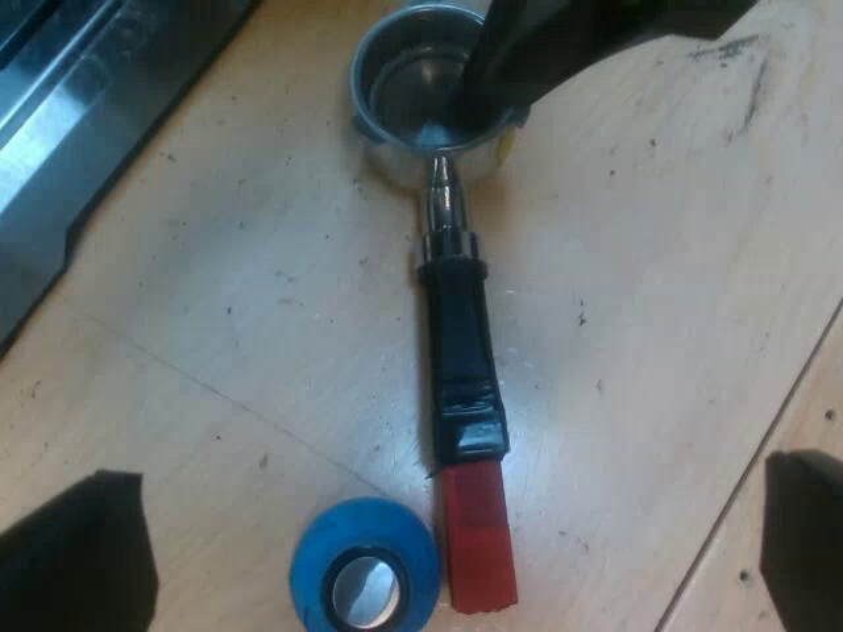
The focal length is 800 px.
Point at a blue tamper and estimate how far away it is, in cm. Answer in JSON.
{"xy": [365, 573], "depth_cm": 21.0}
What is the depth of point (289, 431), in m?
0.286
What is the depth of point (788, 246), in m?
0.320
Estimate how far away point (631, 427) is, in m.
0.298
